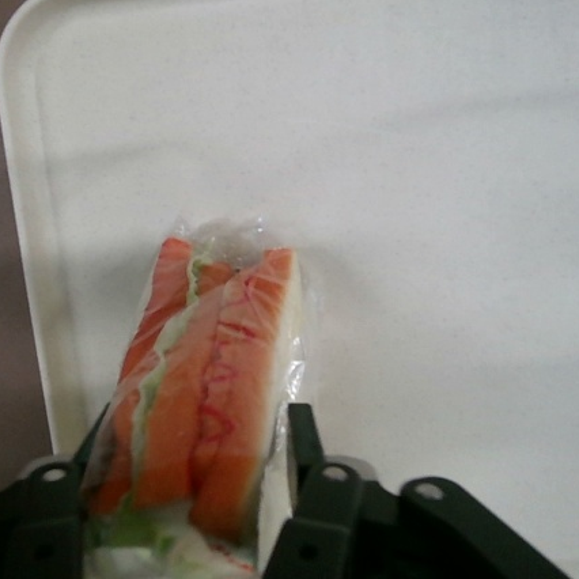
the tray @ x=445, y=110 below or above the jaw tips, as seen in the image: above
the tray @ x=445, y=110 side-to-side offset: 3 inches right
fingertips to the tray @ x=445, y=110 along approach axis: 2 inches
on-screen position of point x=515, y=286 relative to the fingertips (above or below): above
